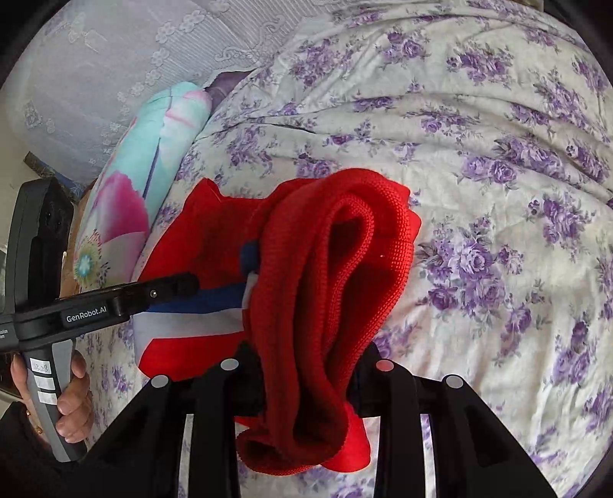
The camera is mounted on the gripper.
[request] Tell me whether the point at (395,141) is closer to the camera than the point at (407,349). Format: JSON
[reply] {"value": false}
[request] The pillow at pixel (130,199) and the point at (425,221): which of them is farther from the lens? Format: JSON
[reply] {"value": "pillow at pixel (130,199)"}
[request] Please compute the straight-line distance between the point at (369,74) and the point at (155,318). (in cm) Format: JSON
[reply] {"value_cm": 28.4}
